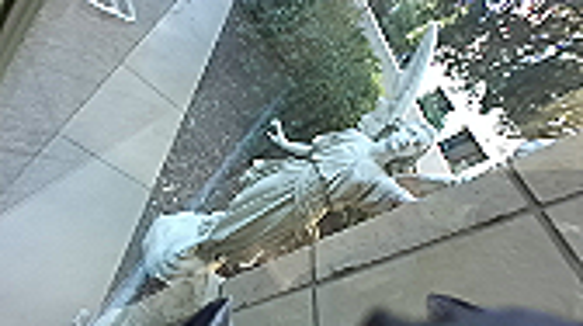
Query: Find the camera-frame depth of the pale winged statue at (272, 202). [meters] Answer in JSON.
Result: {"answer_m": 1.075}
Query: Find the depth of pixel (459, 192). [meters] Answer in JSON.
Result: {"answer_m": 0.502}
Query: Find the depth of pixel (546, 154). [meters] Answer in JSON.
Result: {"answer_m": 0.446}
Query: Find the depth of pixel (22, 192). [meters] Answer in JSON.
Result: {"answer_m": 1.175}
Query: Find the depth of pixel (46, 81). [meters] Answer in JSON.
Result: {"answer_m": 1.466}
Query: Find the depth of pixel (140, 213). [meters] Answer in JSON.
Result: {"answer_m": 1.553}
